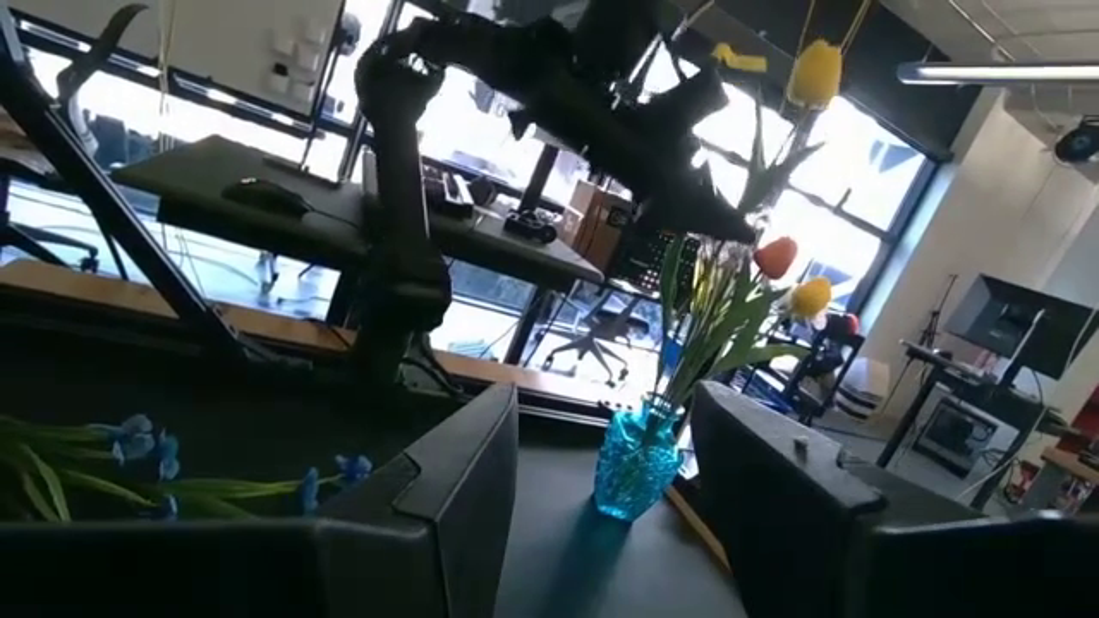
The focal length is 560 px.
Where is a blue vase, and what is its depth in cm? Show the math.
Position in the image: (639, 454)
Edges: (621, 519), (659, 396)
Span in pixels = sqrt((659 - 621)**2 + (519 - 396)**2) = 129 px
True span ~ 13.2 cm
Distance = focal length * true span / span in pixels = 560 * 13.2 / 129 = 57.3 cm
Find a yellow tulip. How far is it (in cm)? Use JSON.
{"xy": [811, 297], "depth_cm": 53.0}
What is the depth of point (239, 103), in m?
2.762
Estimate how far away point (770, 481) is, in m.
0.074
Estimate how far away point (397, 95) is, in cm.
60.3
